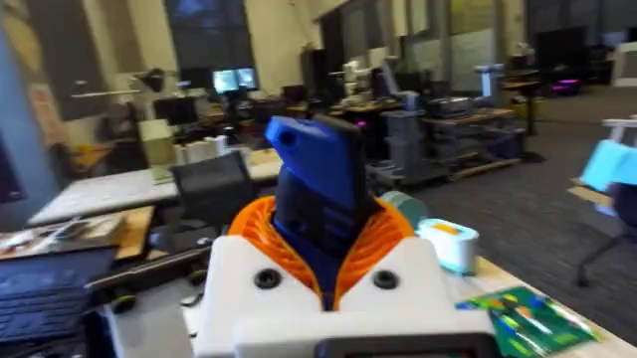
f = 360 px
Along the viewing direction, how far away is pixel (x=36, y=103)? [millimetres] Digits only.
2279
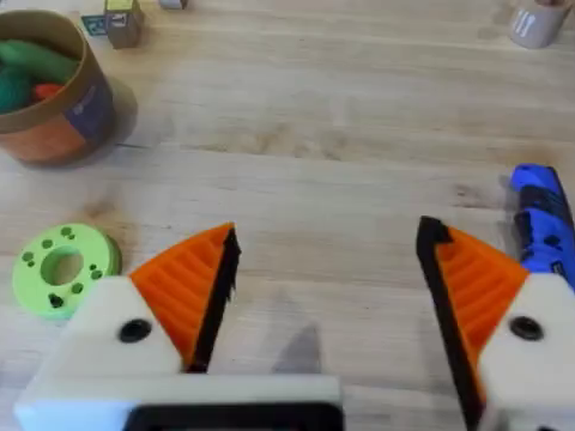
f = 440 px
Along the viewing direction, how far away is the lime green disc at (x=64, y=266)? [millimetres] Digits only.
439
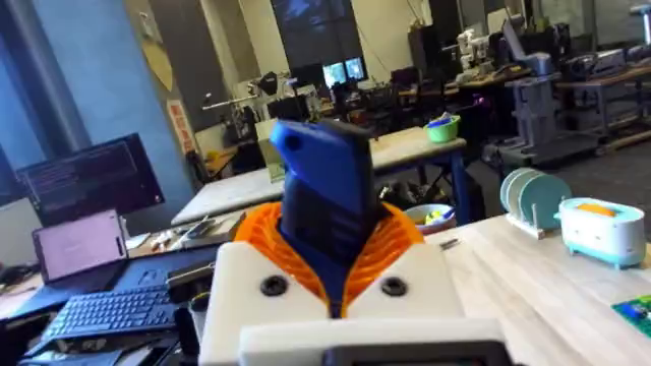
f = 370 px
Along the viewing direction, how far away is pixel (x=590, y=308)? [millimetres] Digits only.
577
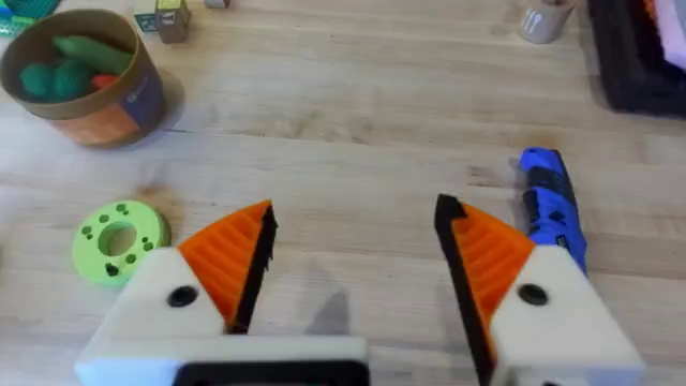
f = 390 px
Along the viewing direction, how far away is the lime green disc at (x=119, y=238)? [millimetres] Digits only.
422
